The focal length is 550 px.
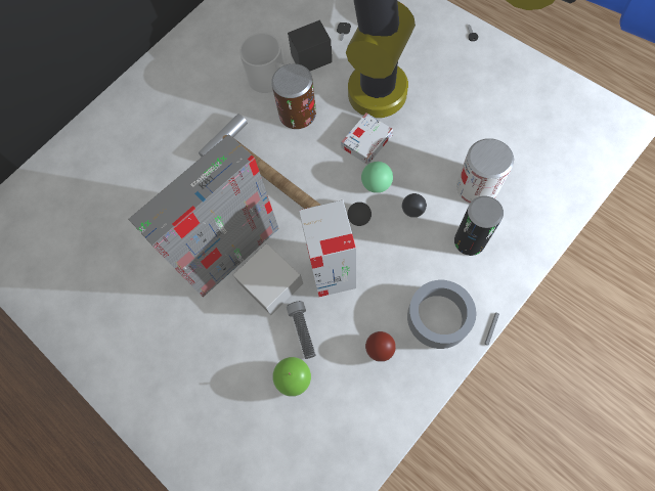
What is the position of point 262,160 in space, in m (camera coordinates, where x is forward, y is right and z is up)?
(1.032, -0.123, 0.161)

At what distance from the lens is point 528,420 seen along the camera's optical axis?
1.44m

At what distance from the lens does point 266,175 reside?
1.02m

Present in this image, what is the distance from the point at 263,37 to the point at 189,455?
2.540 ft

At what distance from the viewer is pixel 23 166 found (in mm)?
1077

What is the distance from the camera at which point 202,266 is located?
0.87 meters

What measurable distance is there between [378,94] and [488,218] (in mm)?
344

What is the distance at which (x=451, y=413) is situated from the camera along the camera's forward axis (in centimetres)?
145.2

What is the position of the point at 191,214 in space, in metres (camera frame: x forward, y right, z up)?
(0.738, -0.184, 0.043)

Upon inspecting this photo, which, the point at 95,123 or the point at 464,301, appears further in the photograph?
the point at 95,123

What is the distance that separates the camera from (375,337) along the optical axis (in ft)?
2.89

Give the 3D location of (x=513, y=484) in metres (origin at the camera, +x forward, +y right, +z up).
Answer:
(1.387, 0.458, -0.591)

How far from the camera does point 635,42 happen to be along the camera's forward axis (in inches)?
72.01

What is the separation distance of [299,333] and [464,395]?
28.75 inches

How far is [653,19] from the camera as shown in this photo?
0.72m

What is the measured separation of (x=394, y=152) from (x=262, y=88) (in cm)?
29.6

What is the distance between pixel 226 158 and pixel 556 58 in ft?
4.80

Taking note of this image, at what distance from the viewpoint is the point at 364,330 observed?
0.93 metres

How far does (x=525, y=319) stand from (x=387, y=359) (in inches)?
30.95
